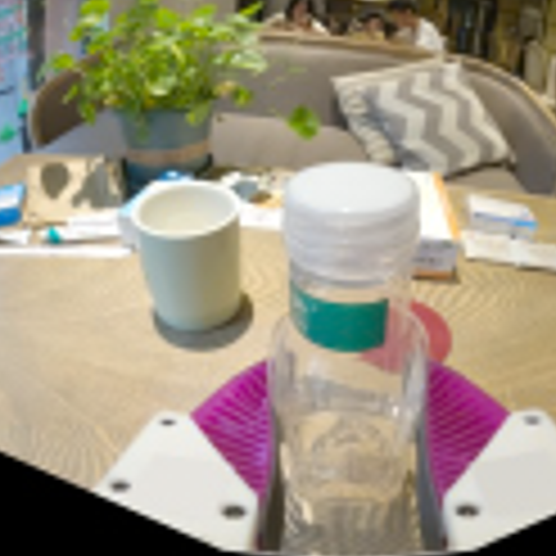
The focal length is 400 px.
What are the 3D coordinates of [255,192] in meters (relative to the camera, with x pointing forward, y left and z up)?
(0.517, 0.032, 0.112)

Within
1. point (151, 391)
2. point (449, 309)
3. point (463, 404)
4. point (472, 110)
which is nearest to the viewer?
point (463, 404)

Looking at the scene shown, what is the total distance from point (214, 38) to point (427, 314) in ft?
1.264

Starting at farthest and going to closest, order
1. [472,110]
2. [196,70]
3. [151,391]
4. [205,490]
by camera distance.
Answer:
[472,110] → [196,70] → [151,391] → [205,490]

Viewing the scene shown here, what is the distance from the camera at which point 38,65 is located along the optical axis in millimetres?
1320

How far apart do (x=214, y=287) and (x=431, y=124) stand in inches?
40.56

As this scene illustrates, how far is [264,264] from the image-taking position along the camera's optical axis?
40.3 cm

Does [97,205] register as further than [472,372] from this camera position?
Yes

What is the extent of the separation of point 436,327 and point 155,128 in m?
0.388

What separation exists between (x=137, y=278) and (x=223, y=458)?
12.24 inches

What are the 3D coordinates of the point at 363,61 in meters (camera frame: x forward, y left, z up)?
(1.253, -0.293, 0.781)

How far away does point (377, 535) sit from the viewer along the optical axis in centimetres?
18.9

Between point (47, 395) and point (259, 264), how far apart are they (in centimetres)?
24.7

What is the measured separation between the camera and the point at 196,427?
0.110 meters

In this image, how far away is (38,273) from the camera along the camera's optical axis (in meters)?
0.370

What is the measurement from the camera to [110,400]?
267mm

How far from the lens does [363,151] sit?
3.927 ft

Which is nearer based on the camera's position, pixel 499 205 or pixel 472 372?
pixel 472 372

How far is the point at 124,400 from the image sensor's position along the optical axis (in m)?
0.268

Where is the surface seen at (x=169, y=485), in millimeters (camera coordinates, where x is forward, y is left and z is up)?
(83, 28, -51)

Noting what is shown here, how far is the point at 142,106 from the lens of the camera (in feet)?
1.401

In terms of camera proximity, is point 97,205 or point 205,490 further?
point 97,205

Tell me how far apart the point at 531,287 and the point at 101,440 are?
1.414 ft
